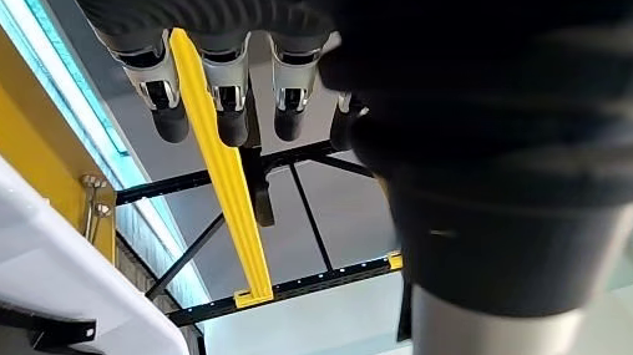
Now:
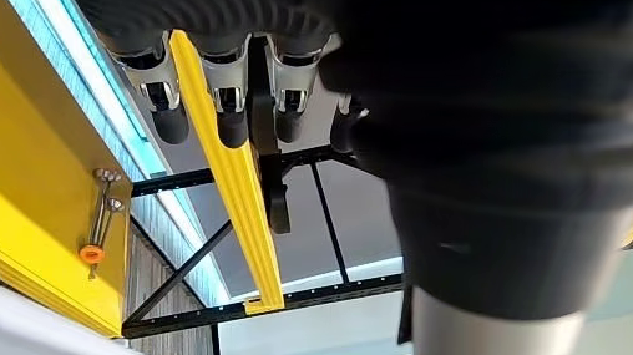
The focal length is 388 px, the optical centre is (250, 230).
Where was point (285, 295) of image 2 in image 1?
[274, 287]
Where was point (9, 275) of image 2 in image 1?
hidden
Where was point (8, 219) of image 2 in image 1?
hidden
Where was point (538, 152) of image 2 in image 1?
on the gripper
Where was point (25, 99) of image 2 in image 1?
[15, 107]
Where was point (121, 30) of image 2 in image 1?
on the gripper
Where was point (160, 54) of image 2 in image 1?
on the gripper
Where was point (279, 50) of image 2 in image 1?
on the gripper
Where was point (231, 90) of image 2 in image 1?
on the gripper
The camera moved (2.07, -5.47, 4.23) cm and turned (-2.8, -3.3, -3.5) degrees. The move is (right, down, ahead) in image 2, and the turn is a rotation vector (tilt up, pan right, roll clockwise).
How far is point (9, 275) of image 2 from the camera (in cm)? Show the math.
Match in image 1: hidden, so can't triangulate
Estimated depth ≈ 58.3 cm
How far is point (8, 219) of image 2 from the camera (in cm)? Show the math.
Match in image 1: hidden, so can't triangulate
Estimated depth ≈ 57.2 cm
